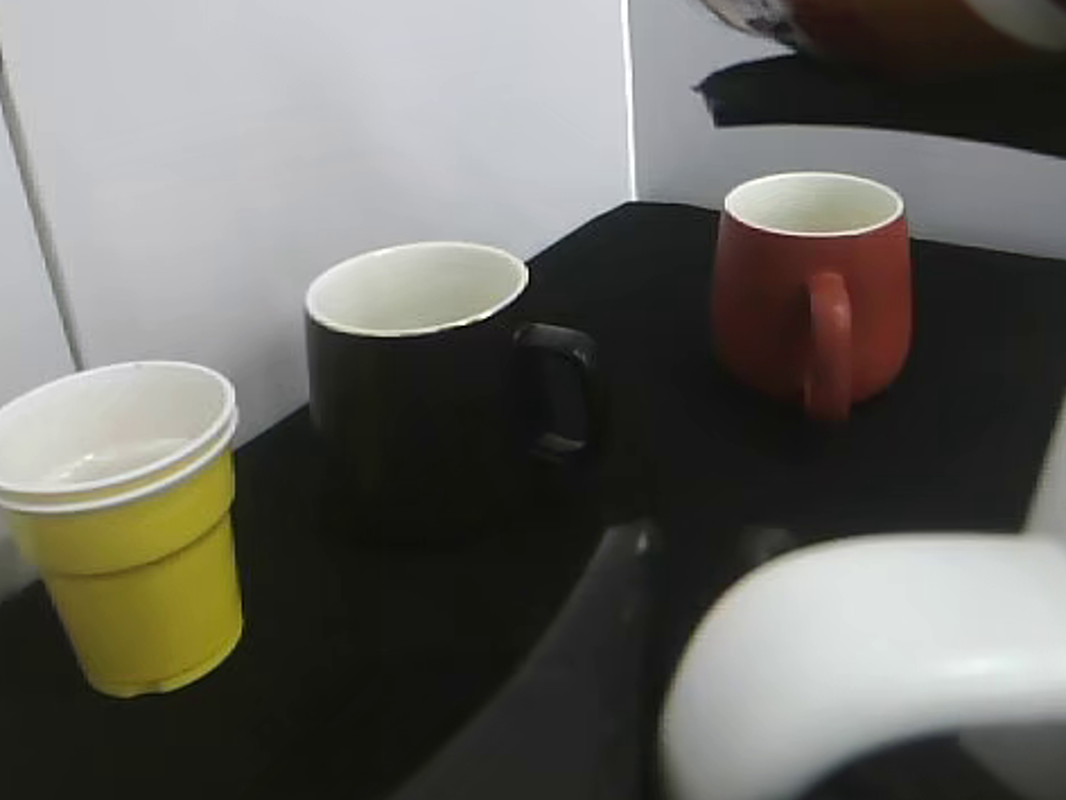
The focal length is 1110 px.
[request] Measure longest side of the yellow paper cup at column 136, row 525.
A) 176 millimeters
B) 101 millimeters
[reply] B
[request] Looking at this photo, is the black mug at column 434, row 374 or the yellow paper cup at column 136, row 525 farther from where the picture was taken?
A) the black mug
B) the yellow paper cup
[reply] A
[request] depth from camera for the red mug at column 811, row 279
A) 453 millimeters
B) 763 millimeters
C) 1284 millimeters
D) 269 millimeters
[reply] A
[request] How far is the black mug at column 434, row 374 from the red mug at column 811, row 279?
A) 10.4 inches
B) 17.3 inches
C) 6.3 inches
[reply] C
